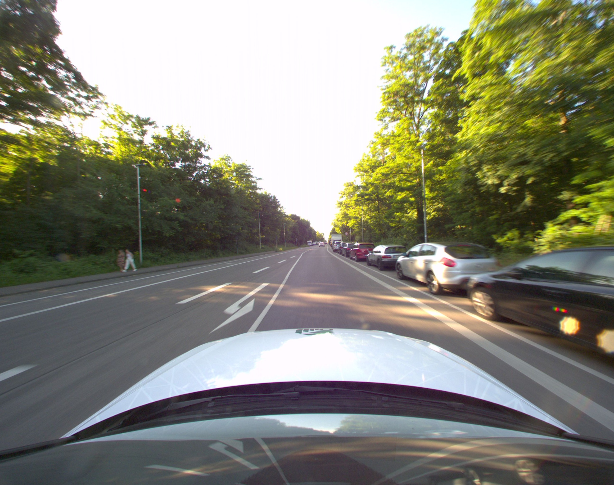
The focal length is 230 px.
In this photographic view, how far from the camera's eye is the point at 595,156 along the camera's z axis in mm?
7938

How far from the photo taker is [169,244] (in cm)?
2321

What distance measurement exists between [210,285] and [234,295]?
250 cm

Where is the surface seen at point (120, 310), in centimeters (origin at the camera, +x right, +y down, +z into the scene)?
(-469, 168, 565)

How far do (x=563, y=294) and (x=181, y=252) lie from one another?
101ft

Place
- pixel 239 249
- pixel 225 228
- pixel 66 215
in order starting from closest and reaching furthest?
pixel 66 215 → pixel 225 228 → pixel 239 249

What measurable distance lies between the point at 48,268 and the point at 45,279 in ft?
5.52

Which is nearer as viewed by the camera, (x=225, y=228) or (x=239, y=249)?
(x=225, y=228)

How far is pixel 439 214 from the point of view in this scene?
77.8ft

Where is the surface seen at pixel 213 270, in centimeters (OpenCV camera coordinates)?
(-633, 187, 1492)

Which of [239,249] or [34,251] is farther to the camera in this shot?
[239,249]

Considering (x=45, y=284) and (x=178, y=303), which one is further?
(x=45, y=284)

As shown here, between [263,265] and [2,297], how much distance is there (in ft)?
37.9

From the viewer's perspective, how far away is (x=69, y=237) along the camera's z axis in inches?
654

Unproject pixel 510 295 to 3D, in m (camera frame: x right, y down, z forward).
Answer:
(3.31, 0.90, 3.81)

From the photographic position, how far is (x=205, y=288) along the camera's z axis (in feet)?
26.9

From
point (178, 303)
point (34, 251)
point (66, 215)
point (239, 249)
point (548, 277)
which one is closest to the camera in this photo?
point (548, 277)

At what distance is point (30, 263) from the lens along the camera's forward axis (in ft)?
43.0

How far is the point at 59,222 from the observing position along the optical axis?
52.7 ft

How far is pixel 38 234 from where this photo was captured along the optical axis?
14809 mm

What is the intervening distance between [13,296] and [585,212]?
77.9 ft

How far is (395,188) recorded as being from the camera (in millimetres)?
19601

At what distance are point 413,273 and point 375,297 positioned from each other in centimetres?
246
